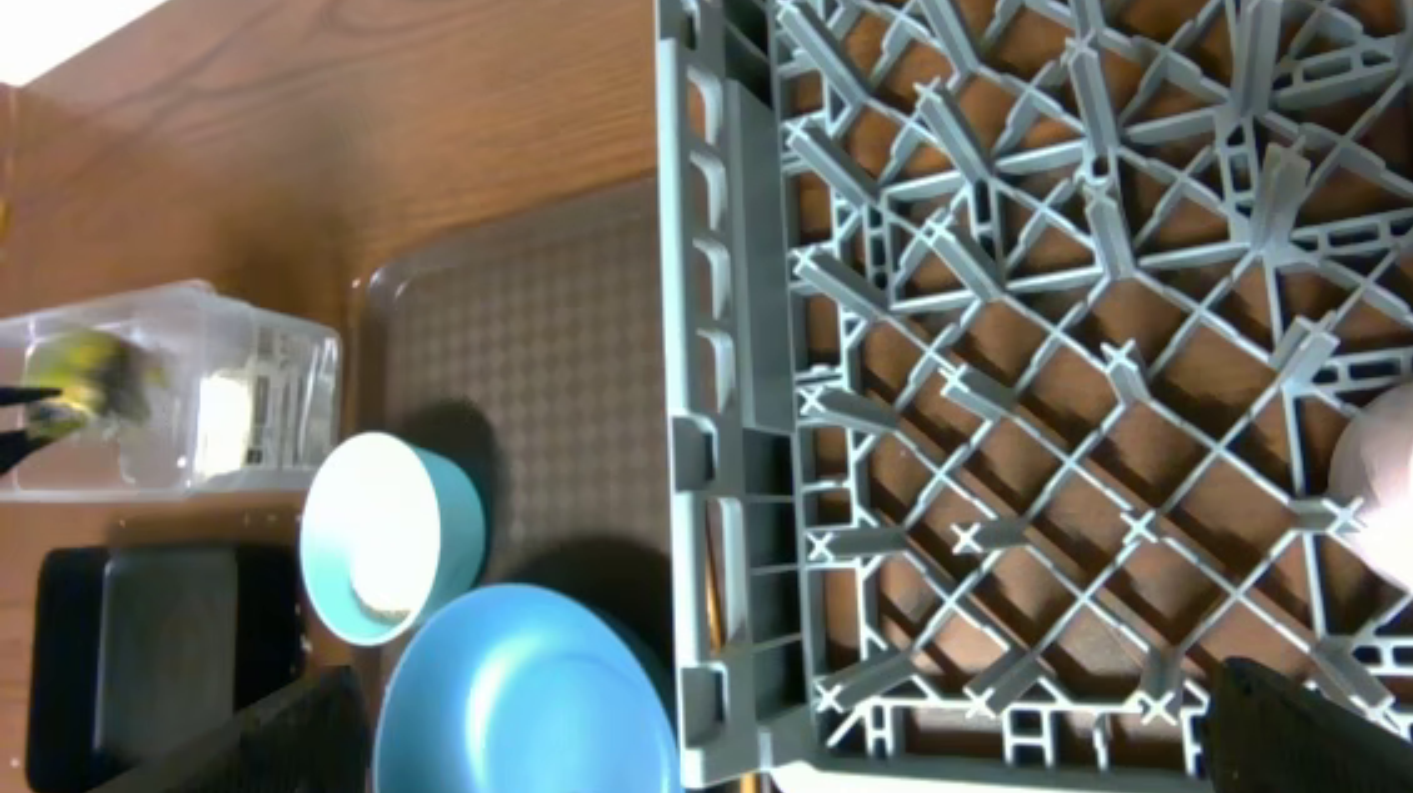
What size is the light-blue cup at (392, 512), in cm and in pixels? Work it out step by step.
True size ≈ 11.7 cm
Edges: (392, 436), (392, 639)
Apparent size = 639 − 436 = 203 px
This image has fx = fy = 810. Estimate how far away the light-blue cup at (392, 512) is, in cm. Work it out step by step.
Distance from the camera = focal length × true size ÷ apparent size = 810 × 11.7 ÷ 203 = 46.7 cm
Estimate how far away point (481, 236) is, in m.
0.510
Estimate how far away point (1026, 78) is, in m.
0.360
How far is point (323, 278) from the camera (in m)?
0.584
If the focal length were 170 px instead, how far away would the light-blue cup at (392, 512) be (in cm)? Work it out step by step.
Distance from the camera = focal length × true size ÷ apparent size = 170 × 11.7 ÷ 203 = 9.8 cm
